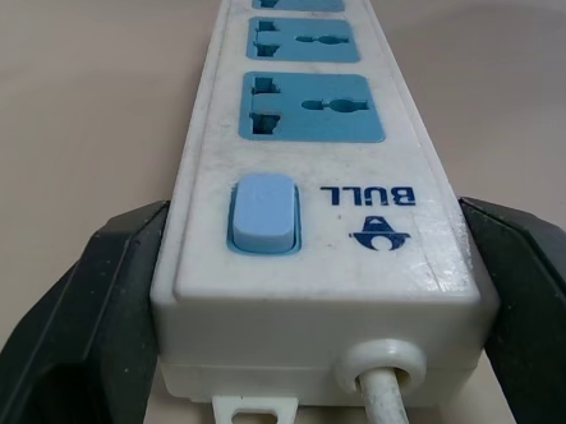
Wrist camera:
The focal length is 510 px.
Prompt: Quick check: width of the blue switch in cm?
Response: 1.2 cm

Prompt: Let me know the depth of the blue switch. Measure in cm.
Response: 8.8 cm

